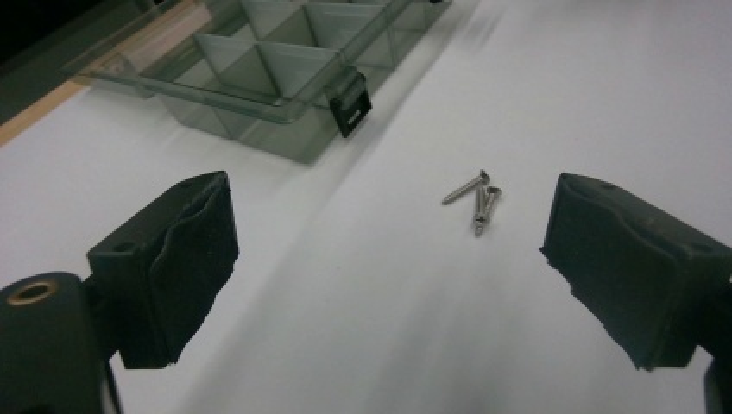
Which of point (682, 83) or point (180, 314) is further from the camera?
point (682, 83)

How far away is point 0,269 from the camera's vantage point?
0.209m

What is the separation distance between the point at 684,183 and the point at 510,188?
0.069 meters

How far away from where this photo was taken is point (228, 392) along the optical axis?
0.458ft

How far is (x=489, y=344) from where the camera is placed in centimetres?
13.1

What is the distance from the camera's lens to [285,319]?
0.154 m

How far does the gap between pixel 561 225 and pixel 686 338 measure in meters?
0.032

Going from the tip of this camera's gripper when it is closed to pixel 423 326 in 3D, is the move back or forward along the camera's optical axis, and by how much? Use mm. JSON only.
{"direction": "forward", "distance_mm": 32}

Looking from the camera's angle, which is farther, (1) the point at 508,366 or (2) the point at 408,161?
(2) the point at 408,161

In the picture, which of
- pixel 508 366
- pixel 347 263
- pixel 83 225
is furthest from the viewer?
pixel 83 225

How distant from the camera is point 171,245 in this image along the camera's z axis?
72 mm

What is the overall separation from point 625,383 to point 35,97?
1.874m

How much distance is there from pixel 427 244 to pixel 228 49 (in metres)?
0.187

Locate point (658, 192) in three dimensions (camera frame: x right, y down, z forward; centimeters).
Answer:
(12.2, -0.6, 15.4)

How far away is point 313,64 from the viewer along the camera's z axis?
0.213 metres

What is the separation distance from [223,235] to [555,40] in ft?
0.785

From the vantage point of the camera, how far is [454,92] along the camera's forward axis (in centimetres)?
22.3

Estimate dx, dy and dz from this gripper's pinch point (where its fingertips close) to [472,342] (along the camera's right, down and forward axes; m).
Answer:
(0.033, 0.053, 0.025)

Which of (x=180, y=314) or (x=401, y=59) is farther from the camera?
(x=401, y=59)

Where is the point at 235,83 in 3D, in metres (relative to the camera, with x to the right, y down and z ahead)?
(-0.078, -0.074, 0.225)

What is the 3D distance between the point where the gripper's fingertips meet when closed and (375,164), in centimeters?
9.3

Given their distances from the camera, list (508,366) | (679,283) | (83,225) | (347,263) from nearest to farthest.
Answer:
1. (679,283)
2. (508,366)
3. (347,263)
4. (83,225)

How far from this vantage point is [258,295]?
0.164 meters

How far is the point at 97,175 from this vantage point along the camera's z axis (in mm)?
249

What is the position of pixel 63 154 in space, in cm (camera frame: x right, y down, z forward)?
(-22.4, -3.9, 27.4)

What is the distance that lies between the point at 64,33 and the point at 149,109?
159.7cm

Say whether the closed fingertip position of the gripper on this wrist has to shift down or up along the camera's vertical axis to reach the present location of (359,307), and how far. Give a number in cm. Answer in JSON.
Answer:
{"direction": "down", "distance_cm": 4.5}
